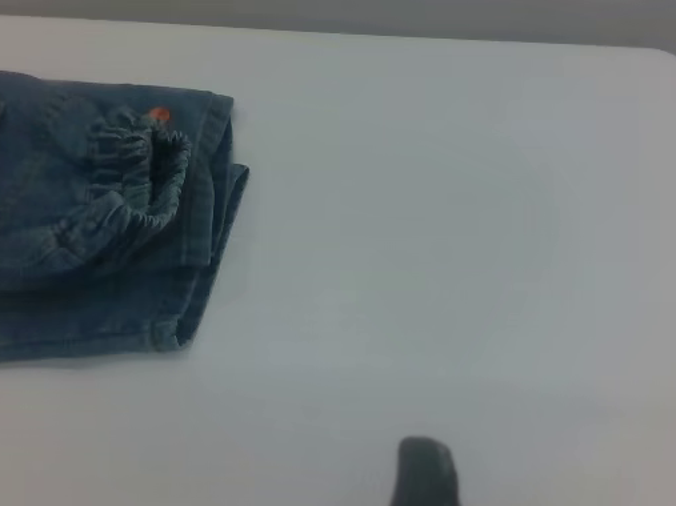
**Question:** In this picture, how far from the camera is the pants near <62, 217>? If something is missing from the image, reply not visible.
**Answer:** 55.5 centimeters, roughly.

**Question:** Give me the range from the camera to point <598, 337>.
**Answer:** Roughly 52.9 centimeters.

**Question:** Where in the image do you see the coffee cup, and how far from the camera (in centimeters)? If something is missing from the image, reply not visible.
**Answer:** not visible

